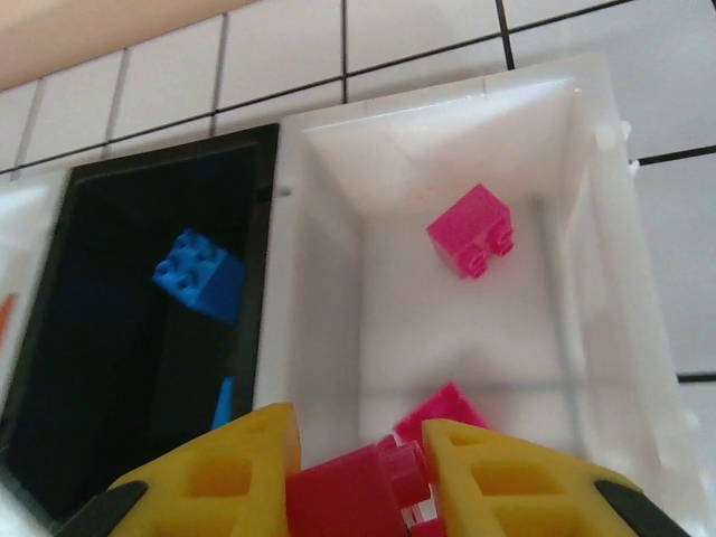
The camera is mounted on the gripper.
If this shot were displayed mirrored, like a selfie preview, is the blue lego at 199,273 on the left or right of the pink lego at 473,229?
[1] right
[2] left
[1]
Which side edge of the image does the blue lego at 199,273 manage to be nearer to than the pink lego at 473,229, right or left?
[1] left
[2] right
[1]
